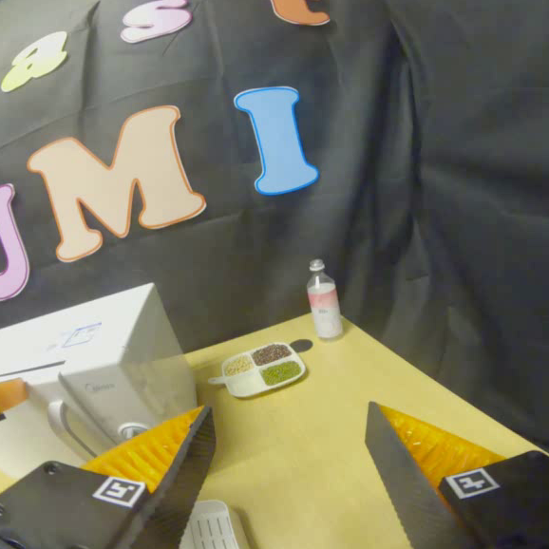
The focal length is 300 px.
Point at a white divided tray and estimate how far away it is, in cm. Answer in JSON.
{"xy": [260, 370], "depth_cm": 55.1}
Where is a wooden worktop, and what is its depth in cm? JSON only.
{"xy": [303, 467], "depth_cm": 32.5}
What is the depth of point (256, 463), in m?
0.345
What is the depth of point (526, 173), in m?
0.443
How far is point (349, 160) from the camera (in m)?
0.661
